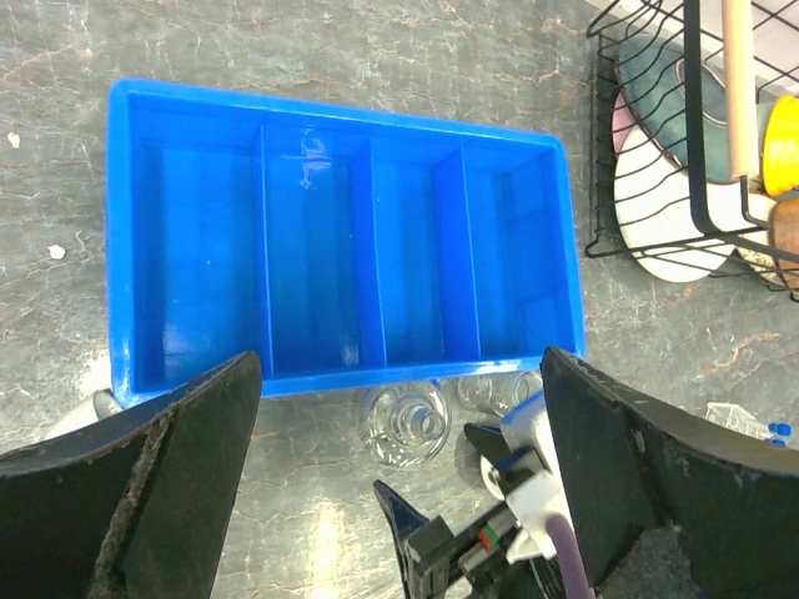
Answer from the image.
the blue tray longest visible dimension: 349 mm
the blue tray camera depth: 418 mm
estimated width of the blue tray: 194 mm
camera range to the white round dish at (651, 187): 510 mm
